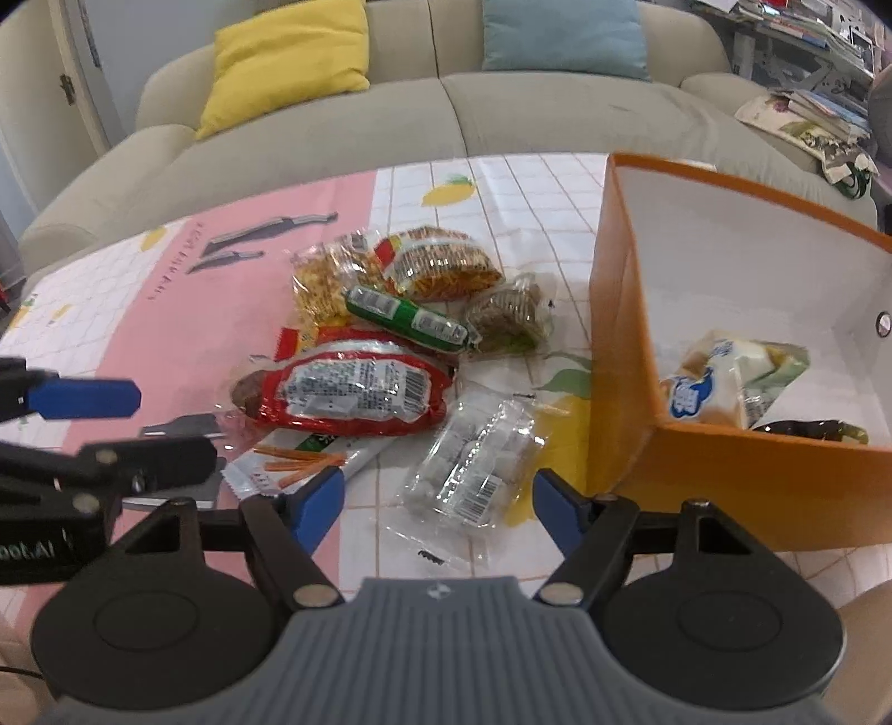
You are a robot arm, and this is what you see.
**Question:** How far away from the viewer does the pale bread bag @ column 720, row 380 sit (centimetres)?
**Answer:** 16.9

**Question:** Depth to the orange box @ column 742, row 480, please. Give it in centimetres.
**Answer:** 12.0

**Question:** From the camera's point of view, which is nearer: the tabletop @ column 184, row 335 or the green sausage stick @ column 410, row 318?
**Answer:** green sausage stick

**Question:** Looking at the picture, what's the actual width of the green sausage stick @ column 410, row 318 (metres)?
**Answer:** 0.021

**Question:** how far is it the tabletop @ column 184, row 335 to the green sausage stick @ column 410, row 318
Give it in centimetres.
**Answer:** 23.4

